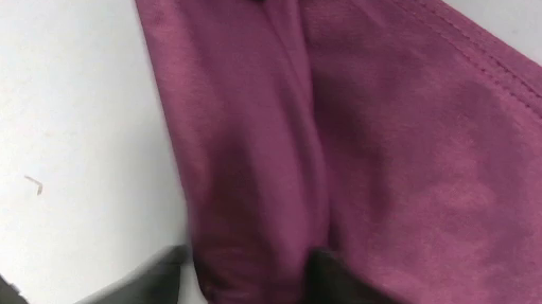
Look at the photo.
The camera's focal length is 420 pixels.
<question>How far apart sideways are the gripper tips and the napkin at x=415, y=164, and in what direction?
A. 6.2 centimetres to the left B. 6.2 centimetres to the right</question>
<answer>B.</answer>
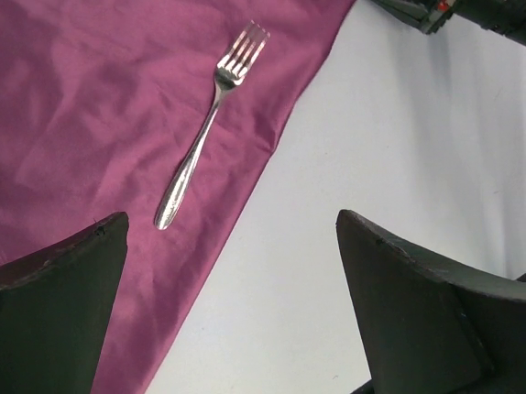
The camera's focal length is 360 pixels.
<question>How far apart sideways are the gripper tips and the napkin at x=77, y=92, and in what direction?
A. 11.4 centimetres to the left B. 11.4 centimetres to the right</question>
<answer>A.</answer>
